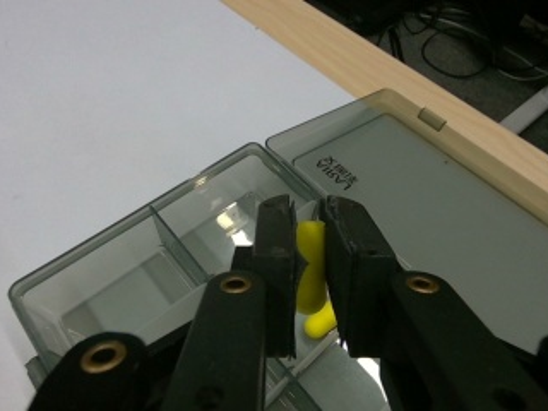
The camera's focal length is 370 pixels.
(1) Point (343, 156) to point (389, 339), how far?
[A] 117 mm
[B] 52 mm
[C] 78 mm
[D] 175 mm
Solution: [D] 175 mm
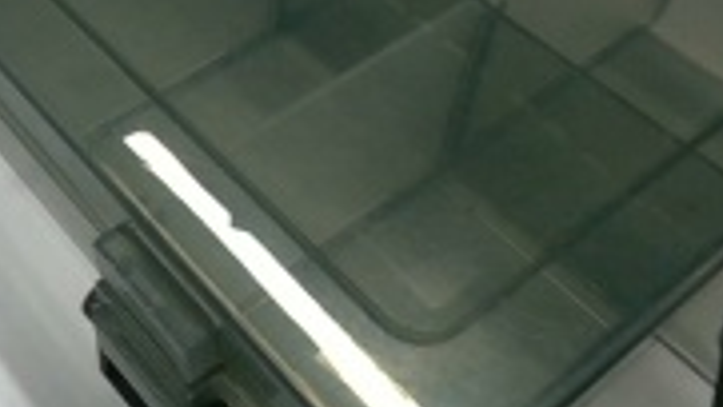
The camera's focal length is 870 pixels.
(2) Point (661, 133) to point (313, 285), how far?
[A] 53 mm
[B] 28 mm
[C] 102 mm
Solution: [A] 53 mm
